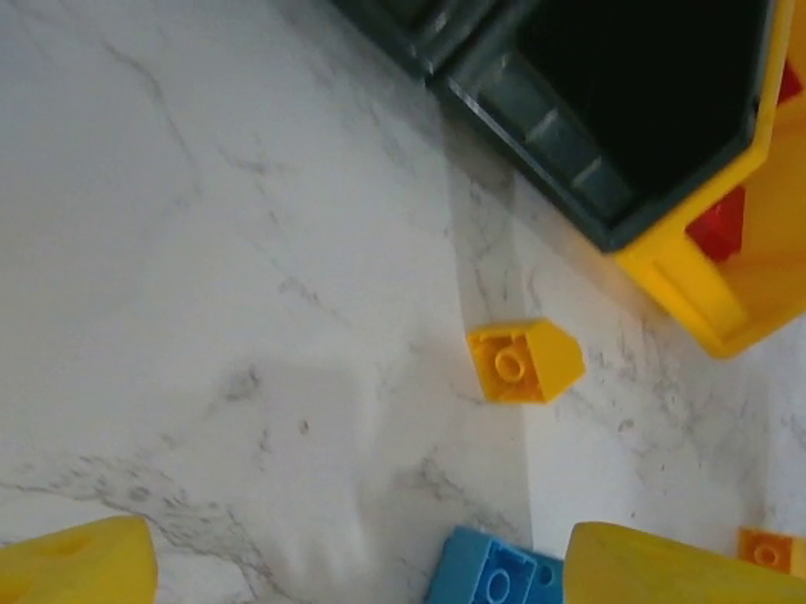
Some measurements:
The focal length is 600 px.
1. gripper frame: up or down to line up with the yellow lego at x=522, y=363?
Down.
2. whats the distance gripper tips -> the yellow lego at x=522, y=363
158 mm.
